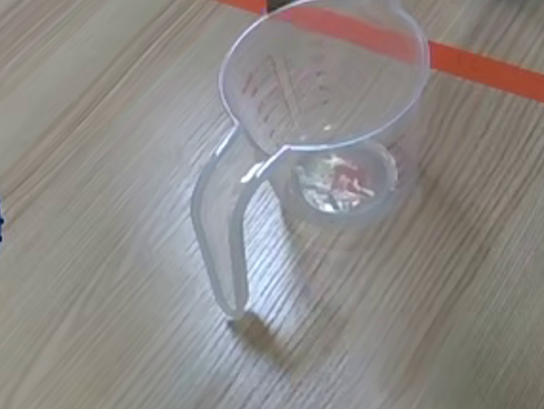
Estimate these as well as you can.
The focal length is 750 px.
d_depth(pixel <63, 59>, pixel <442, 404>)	184 millimeters.
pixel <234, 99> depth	348 millimeters.
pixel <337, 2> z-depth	351 millimeters.
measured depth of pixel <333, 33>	365 millimeters.
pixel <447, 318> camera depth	343 millimeters.
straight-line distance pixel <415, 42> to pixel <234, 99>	85 millimeters.
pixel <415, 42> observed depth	325 millimeters.
